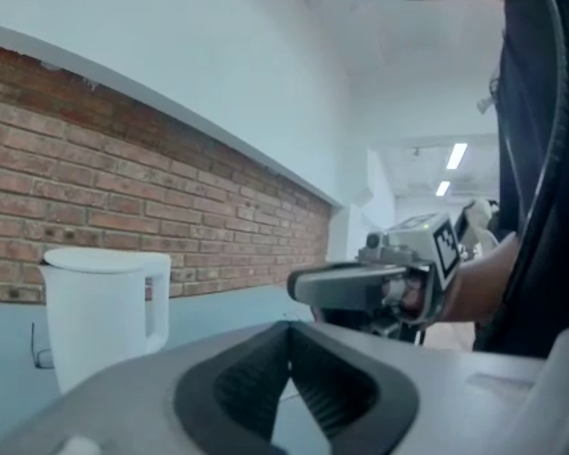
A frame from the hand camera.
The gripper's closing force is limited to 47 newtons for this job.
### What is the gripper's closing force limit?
47 newtons

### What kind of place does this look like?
An indoor room with a brick wall

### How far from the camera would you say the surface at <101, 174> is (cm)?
approx. 47.2 centimetres

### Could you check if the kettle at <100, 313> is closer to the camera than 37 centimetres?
yes

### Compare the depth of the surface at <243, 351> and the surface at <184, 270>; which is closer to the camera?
the surface at <243, 351>

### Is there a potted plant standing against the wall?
No, there is no potted plant against the wall.

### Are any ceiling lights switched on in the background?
Yes, there are bright ceiling lights on in the background.

